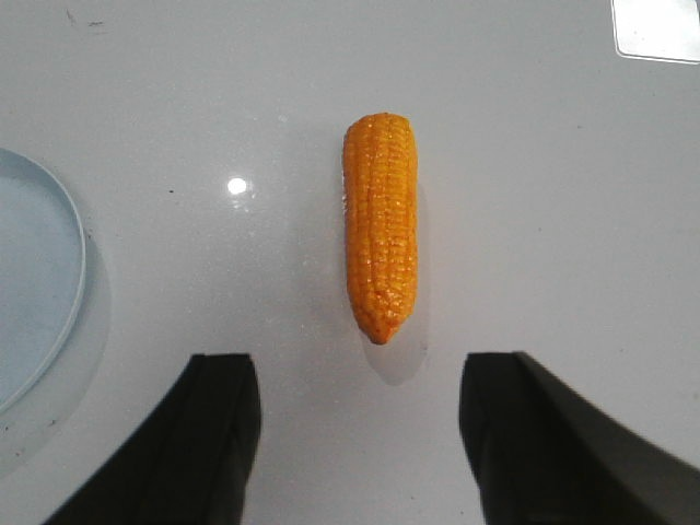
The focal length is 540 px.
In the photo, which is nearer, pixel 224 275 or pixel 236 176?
pixel 224 275

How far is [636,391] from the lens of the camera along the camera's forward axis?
29.5 cm

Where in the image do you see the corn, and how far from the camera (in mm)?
[381, 223], 287 mm

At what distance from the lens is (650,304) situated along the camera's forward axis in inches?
12.40

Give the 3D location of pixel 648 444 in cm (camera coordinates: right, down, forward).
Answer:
(4.3, 2.8, 7.7)

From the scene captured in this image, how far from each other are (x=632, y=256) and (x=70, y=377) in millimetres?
330

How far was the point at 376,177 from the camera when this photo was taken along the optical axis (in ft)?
0.970

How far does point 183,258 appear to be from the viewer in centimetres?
32.3

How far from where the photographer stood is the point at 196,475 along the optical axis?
77 mm

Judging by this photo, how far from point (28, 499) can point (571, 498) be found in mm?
285

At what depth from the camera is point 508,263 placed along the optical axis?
32.4cm

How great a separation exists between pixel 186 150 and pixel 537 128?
23.5 centimetres

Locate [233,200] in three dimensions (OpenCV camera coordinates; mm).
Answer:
(-71, -31, 340)

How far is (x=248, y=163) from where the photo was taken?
35.2 cm

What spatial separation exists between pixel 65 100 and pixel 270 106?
140mm

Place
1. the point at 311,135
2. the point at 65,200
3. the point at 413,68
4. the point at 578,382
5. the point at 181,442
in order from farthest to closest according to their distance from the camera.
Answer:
the point at 413,68
the point at 311,135
the point at 65,200
the point at 578,382
the point at 181,442

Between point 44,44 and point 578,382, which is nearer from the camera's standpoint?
point 578,382

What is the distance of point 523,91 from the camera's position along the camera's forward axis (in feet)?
1.241
